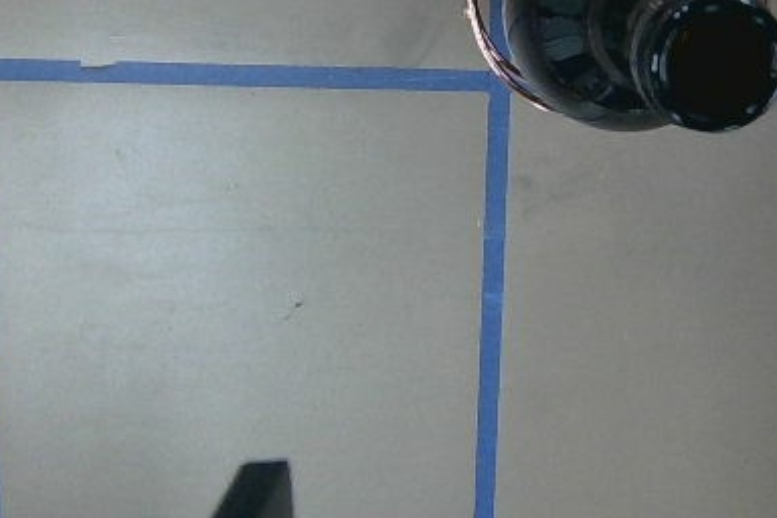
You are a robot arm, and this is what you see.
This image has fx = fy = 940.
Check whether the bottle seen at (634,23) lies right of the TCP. yes
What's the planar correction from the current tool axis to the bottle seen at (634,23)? 16 mm to the right, then 78 mm up
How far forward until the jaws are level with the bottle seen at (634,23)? 49 mm
